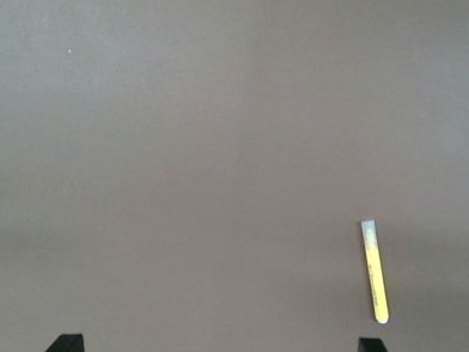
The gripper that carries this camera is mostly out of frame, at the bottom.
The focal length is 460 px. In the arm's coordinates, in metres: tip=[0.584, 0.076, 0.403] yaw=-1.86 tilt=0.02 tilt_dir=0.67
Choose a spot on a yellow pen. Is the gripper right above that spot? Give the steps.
Yellow pen: at (376, 271)
Spot straight below the gripper: (250, 192)
Gap right in the picture ≈ 0.156 m
Gap up in the picture ≈ -0.101 m
Picture right, in the arm's axes = (cos(yaw), sin(yaw)) = (cos(-1.86), sin(-1.86)) = (-0.285, -0.958)
Picture up, in the arm's axes = (-sin(yaw), cos(yaw)) = (0.958, -0.285)
Move = gap right × picture right + gap up × picture up = 0.156 × (-0.285, -0.958) + (-0.101) × (0.958, -0.285) = (-0.141, -0.121) m
New position = tip + move = (0.584, 0.076) + (-0.141, -0.121) = (0.443, -0.045) m
Distance to move = √((-0.141)² + (-0.121)²) = 0.186 m
Lined up (within 0.02 m)? 0.186 ≥ 0.02, so no
